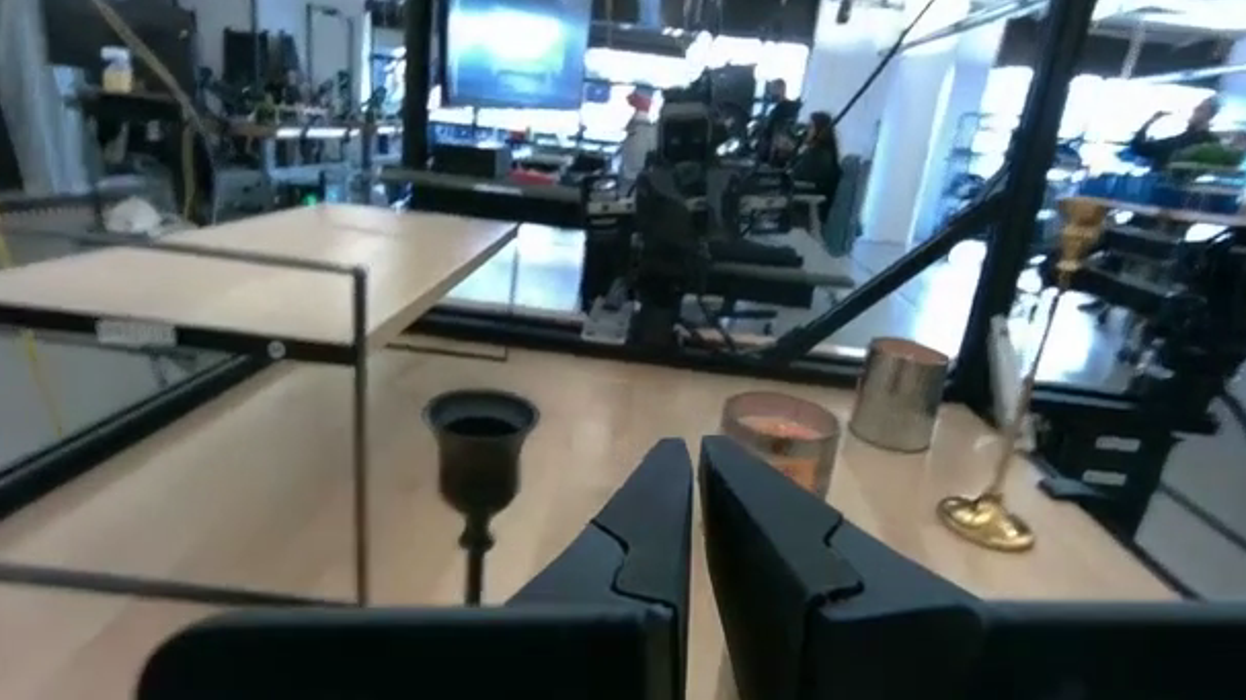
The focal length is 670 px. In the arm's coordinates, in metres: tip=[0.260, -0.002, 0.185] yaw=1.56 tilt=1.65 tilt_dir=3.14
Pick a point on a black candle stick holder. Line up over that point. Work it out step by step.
Black candle stick holder: at (481, 419)
Where the gripper would land: below the picture
Gap right in the picture ≈ -0.048 m
Gap up in the picture ≈ 0.080 m
Picture right, in the arm's axes = (cos(yaw), sin(yaw)) = (cos(1.56), sin(1.56)) = (0.011, 1.000)
Picture up, in the arm's axes = (-sin(yaw), cos(yaw)) = (-1.000, 0.011)
Move = gap right × picture right + gap up × picture up = -0.048 × (0.011, 1.000) + 0.080 × (-1.000, 0.011) = (-0.081, -0.047) m
New position = tip + move = (0.260, -0.002) + (-0.081, -0.047) = (0.179, -0.049) m
Length of the move = √((-0.081)² + (-0.047)²) = 0.094 m
Lined up to begin with (within 0.02 m)? 0.094 ≥ 0.02, so no
